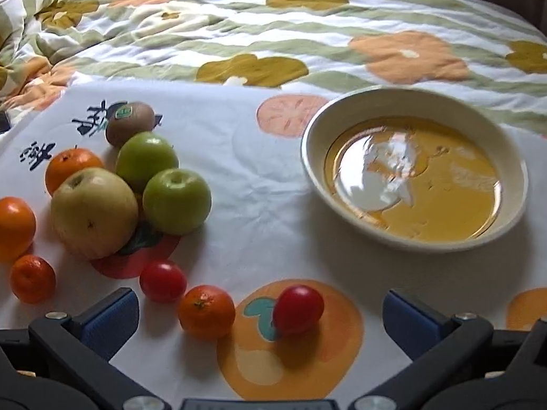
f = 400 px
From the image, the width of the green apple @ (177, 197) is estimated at 5.3 cm.
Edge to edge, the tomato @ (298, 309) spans 3.2 cm.
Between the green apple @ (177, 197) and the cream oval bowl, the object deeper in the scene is the cream oval bowl.
